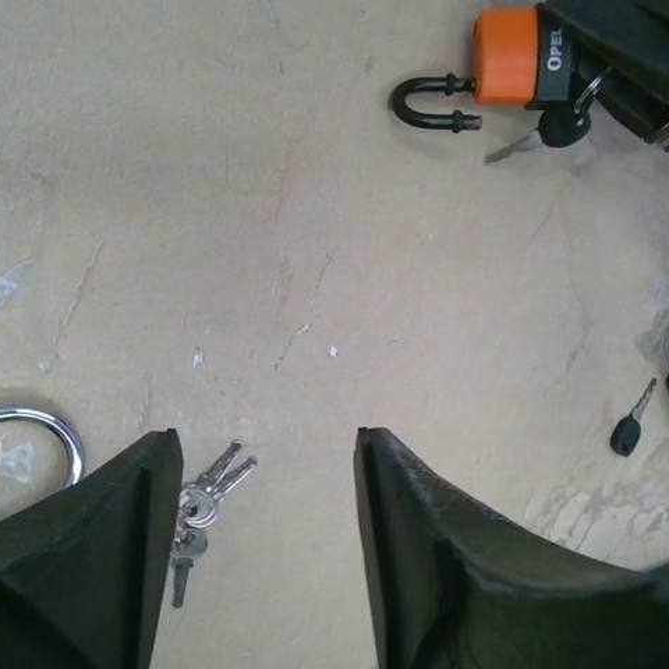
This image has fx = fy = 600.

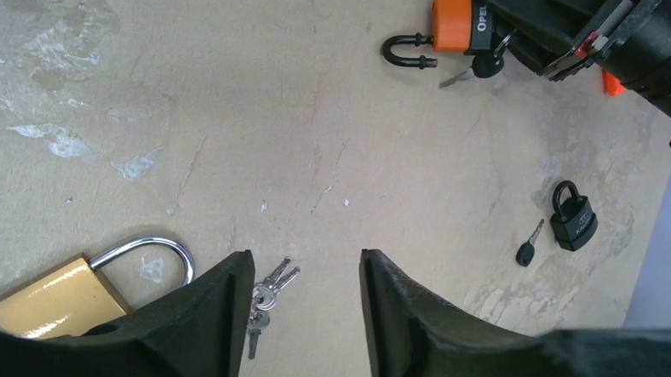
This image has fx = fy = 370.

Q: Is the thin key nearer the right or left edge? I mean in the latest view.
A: Right
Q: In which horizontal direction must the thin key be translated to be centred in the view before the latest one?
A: Left
